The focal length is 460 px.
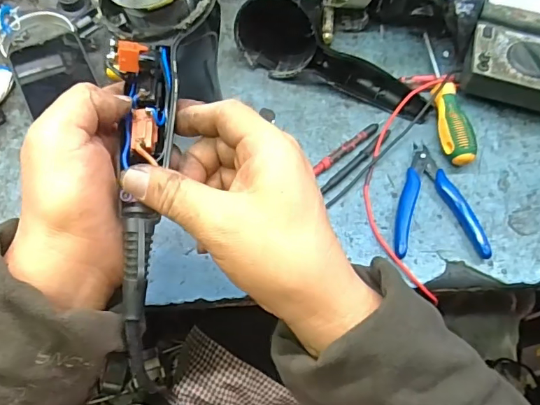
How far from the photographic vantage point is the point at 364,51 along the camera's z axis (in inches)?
21.18

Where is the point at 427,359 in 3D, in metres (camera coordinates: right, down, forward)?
(0.081, 0.082, 0.251)

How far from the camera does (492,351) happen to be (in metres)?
0.96

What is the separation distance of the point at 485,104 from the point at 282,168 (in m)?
0.35

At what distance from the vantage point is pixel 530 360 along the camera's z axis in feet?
3.52

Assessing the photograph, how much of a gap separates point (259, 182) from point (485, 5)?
15.62 inches

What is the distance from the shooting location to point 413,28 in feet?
1.82

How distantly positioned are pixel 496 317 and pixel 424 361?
80.4 centimetres

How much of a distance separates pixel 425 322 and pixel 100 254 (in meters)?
0.18

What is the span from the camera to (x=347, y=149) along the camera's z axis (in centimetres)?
46.5

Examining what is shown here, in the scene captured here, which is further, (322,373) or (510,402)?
(510,402)

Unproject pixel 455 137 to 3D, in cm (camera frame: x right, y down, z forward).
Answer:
(17.4, -6.2, 46.1)

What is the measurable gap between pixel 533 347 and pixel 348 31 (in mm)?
900

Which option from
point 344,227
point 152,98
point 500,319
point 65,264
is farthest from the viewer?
point 500,319

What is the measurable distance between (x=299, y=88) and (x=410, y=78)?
0.12m

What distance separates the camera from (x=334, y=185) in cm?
45.1

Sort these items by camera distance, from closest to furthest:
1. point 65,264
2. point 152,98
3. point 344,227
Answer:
point 65,264 → point 152,98 → point 344,227

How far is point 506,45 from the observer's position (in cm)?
48.9

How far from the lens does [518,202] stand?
1.502ft

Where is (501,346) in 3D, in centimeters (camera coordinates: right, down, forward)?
(44.6, 28.0, 94.7)

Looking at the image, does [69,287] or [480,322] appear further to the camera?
[480,322]

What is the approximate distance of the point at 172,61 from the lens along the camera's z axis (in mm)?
305

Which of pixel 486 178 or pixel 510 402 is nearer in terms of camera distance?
pixel 510 402
